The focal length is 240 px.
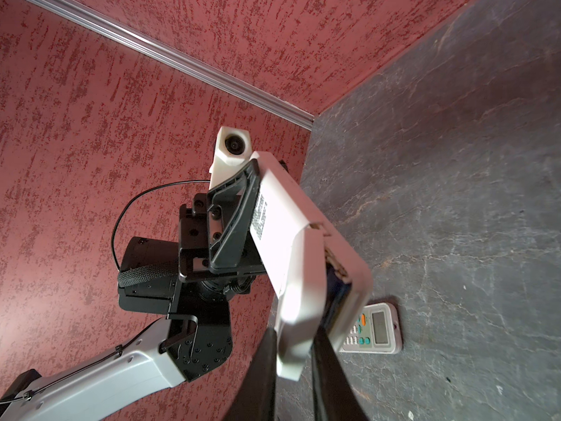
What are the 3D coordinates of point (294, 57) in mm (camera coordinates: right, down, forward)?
(34, -335, 542)

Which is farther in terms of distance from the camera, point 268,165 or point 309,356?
point 309,356

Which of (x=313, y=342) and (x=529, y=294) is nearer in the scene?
(x=313, y=342)

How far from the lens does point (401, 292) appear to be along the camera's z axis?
1.013ft

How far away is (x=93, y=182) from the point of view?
0.606 metres

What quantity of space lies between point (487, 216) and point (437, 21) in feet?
1.102

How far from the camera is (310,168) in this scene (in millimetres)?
676

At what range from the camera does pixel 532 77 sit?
0.224 metres

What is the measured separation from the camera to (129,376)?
10.51 inches

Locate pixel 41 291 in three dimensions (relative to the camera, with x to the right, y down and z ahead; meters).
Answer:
(-0.550, 0.175, 0.575)

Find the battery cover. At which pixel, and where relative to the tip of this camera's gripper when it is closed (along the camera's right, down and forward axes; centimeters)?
[297,316], offset (0.3, -1.4, -1.4)

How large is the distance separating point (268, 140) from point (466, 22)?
536 mm

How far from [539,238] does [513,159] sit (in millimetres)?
76

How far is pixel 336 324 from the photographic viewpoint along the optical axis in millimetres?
94

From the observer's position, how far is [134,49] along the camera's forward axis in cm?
63.2

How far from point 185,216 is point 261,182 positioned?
0.091 m

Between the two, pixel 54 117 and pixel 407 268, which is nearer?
pixel 407 268

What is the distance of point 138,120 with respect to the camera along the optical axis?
0.638 meters
